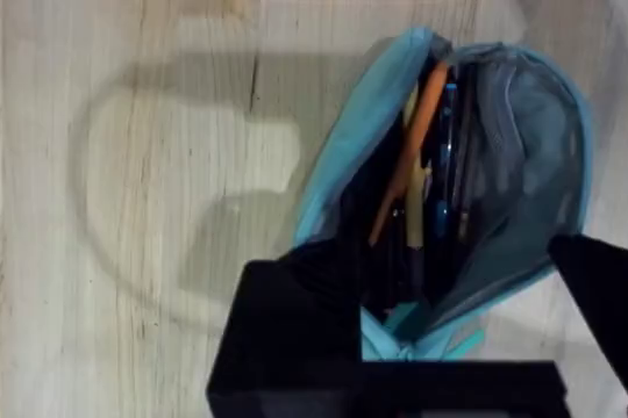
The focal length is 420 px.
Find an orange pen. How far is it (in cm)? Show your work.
Location: (436, 80)
Opposite edges: (377, 240), (443, 62)
Size in pixels = √((443 − 377)² + (240 − 62)²) = 190 px
Actual size ≈ 10.9 cm
Distance = focal length × actual size ÷ size in pixels = 420 × 10.9 ÷ 190 = 24.1 cm
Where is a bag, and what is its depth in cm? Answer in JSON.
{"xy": [529, 127], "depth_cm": 22.6}
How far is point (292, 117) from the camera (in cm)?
26.6
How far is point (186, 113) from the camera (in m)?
0.26
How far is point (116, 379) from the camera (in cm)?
27.7
